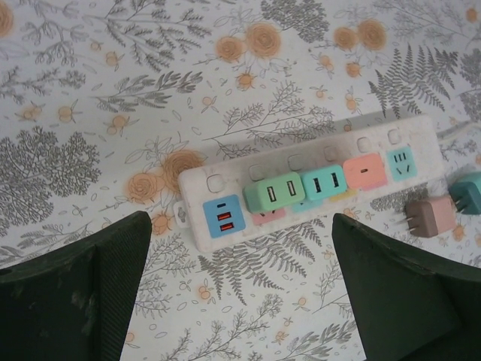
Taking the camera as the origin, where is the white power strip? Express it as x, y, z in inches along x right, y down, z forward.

(-0.5, 0.0, 10.8)

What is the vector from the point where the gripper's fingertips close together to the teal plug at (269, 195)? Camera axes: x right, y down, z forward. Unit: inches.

(1.0, -0.3, 3.5)

